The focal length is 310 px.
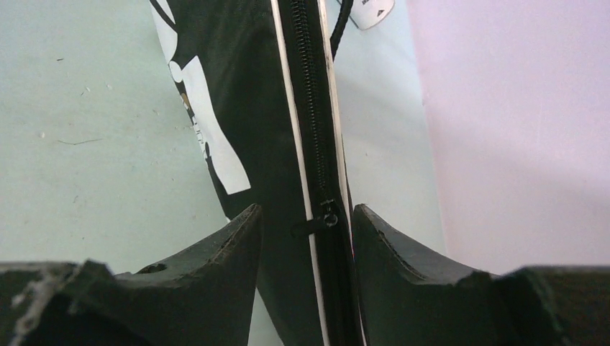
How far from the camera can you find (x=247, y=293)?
111mm

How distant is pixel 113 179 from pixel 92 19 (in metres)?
0.116

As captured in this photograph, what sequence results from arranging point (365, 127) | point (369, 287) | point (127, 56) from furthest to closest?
point (365, 127) → point (127, 56) → point (369, 287)

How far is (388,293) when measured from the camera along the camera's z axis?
0.082 metres

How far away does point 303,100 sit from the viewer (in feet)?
0.457

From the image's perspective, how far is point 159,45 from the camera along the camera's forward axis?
24.9cm

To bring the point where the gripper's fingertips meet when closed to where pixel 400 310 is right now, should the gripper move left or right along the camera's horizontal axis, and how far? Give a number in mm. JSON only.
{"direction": "right", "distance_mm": 22}

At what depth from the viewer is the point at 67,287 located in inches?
1.35

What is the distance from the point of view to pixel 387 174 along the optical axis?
0.483m

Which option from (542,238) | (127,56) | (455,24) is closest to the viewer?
(127,56)

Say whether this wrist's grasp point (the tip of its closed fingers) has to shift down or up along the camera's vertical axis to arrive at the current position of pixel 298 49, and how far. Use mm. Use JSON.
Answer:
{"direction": "up", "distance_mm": 72}

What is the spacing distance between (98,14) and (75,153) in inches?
4.13

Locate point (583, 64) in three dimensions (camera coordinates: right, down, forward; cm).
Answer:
(45.7, -18.0, 50.7)

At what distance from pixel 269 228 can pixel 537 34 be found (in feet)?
2.129

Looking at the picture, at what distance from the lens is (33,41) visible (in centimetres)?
19.0

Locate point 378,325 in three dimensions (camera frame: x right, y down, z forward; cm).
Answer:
(2.2, 4.6, 9.4)

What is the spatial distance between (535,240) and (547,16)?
1.309ft

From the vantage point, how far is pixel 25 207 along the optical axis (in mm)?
171

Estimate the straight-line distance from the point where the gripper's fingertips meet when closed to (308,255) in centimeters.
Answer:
2.3

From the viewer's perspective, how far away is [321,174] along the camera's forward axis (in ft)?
0.476

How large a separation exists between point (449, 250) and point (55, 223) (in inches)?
24.40

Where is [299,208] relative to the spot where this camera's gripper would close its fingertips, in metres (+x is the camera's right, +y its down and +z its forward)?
(-0.003, -0.001, 0.001)

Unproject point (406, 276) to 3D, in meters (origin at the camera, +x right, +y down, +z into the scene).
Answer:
(0.022, 0.022, 0.067)

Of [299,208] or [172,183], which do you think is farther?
[172,183]

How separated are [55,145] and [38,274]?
0.656 feet

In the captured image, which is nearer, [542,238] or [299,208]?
[299,208]

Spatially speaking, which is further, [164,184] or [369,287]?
[164,184]
